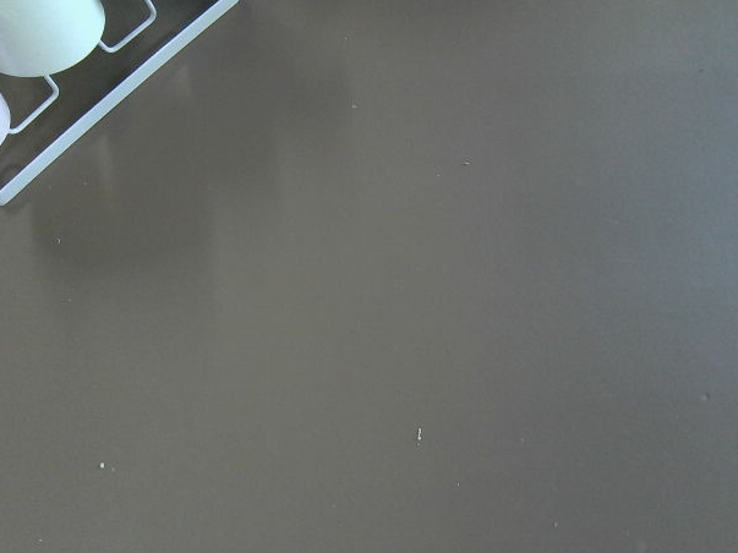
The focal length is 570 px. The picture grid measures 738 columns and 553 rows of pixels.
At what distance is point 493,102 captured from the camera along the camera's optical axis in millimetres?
419

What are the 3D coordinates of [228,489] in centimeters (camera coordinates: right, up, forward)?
(-9.2, -14.0, 36.9)

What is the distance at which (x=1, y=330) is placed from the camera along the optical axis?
0.38 m

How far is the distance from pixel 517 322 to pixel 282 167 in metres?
0.20

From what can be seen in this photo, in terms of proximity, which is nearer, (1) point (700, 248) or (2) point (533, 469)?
(2) point (533, 469)

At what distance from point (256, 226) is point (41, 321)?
0.16 m

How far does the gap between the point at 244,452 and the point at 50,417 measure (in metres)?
0.13

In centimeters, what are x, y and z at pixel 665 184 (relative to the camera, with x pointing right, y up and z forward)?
(21.6, 6.7, 41.7)

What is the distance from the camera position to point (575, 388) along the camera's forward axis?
1.283 ft

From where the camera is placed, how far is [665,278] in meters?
0.41

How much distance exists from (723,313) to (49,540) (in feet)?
1.58

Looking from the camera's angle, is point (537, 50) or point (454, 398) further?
point (537, 50)

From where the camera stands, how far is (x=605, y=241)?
0.41 m

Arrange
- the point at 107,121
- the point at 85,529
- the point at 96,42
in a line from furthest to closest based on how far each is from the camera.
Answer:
the point at 107,121, the point at 85,529, the point at 96,42

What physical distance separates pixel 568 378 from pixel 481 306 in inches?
3.04

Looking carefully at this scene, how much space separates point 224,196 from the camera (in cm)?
39.8

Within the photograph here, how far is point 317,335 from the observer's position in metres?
0.39

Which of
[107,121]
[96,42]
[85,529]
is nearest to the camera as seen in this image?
[96,42]

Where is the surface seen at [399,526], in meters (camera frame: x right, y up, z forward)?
(0.020, -0.165, 0.371)

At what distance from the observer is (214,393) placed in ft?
1.24

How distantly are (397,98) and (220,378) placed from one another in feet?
0.77

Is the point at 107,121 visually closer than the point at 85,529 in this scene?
No

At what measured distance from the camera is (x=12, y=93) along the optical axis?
396mm
